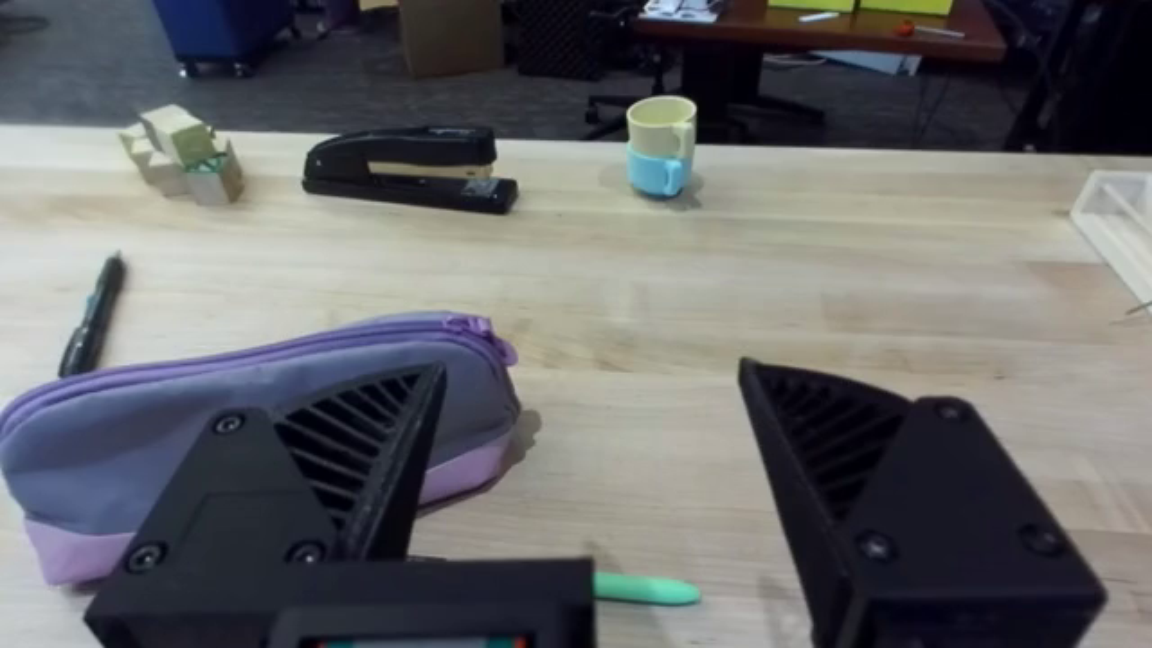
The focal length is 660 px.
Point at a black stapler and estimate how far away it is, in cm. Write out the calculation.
Location: (422, 168)
Edges: (309, 151), (490, 171)
Size in pixels = sqrt((490 - 309)**2 + (171 - 151)**2) = 182 px
True size ~ 15.6 cm
Distance = focal length * true size / size in pixels = 660 * 15.6 / 182 = 56.6 cm
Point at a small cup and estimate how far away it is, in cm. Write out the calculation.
Location: (657, 173)
Edges: (627, 165), (686, 179)
Size in pixels = sqrt((686 - 627)**2 + (179 - 165)**2) = 61 px
True size ~ 5.2 cm
Distance = focal length * true size / size in pixels = 660 * 5.2 / 61 = 56.3 cm
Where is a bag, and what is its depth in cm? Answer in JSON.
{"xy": [101, 429], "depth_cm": 27.0}
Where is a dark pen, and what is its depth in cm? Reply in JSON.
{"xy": [81, 353], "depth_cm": 40.5}
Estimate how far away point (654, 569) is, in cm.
30.4
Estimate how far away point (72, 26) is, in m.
3.847
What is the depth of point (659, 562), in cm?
30.7
